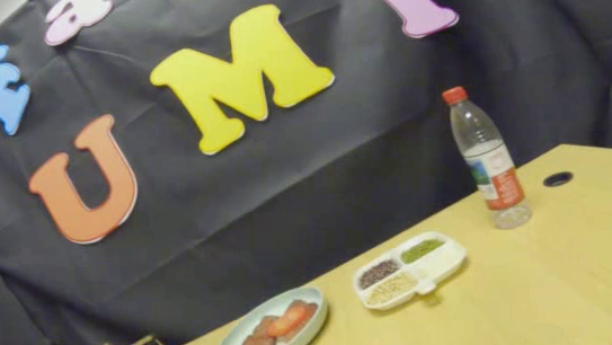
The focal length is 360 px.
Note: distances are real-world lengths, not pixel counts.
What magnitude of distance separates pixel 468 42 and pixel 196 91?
683 mm

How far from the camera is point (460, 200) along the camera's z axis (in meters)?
0.82

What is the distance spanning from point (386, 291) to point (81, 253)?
30.30 inches

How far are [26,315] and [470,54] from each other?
4.677 ft

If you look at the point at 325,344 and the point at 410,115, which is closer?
the point at 325,344

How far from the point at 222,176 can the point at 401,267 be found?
477 mm

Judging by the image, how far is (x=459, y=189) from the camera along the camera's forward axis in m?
0.82

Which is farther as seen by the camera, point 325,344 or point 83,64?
point 83,64

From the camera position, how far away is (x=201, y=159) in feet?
2.71

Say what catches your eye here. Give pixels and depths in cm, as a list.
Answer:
- wooden table (561,302): 26.1 cm
- plastic bottle (490,159): 45.9 cm

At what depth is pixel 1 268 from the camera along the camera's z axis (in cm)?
73.2

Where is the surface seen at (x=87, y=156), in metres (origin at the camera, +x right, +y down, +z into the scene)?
(-0.557, -0.085, 0.823)

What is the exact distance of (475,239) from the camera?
1.716ft

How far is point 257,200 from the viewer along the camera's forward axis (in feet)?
2.68

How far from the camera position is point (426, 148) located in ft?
2.68

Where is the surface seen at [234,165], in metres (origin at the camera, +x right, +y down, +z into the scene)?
(-0.160, -0.023, 0.824)

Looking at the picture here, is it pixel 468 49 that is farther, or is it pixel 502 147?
pixel 468 49

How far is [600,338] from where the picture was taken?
186mm
